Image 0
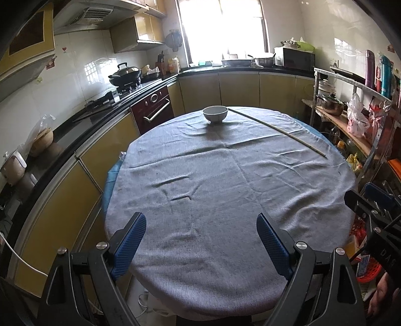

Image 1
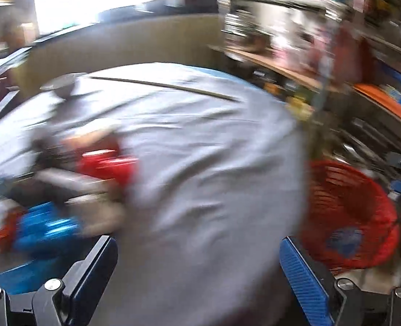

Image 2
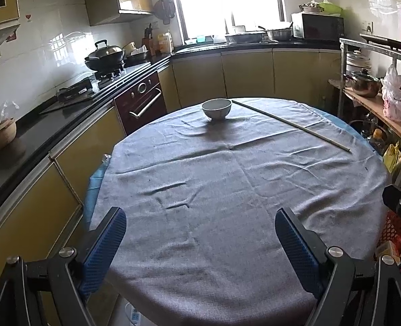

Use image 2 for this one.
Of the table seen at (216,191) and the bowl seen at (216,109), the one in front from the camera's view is the table.
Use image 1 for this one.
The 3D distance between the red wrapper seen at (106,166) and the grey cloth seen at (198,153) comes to 0.142 m.
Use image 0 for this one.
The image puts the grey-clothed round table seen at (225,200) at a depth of 0.351 m.
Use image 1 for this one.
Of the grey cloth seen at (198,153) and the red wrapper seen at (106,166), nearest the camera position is the red wrapper.
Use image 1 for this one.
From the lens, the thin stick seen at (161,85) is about 0.571 m away.
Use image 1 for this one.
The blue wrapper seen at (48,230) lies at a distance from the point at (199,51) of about 1.699 m.
